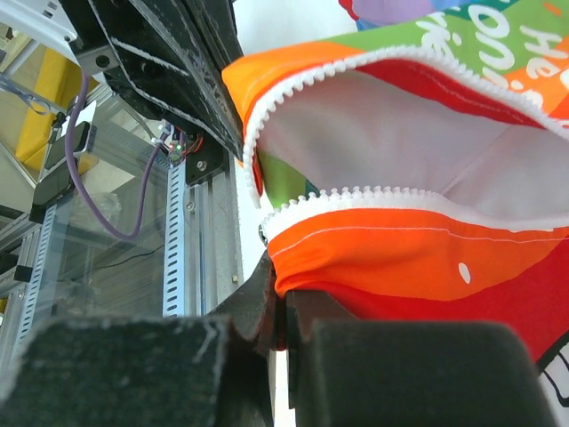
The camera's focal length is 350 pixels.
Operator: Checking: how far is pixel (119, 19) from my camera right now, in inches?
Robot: Approx. 5.6 in.
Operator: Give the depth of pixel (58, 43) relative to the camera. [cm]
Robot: Approx. 36.0 cm.
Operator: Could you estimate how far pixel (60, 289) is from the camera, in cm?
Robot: Approx. 58.9 cm.
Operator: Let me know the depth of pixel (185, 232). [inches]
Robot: Approx. 17.4 in.
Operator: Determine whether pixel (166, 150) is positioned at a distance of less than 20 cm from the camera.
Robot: No.
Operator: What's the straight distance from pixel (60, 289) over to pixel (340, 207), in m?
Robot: Approx. 0.647 m.
